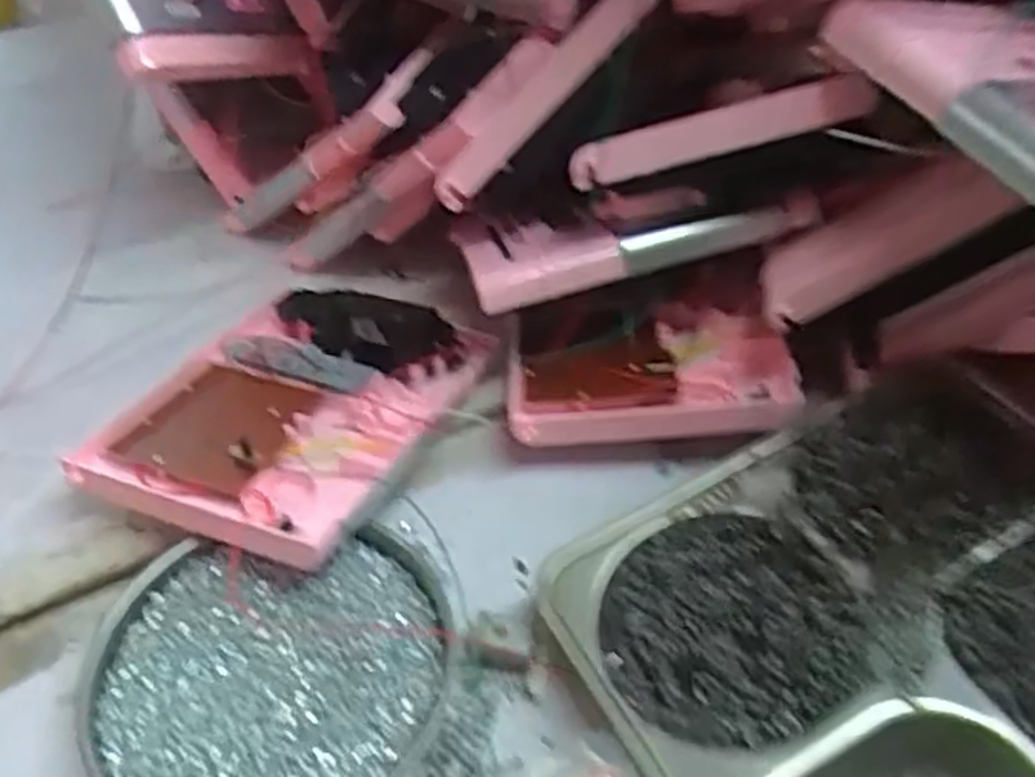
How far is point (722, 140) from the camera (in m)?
0.380
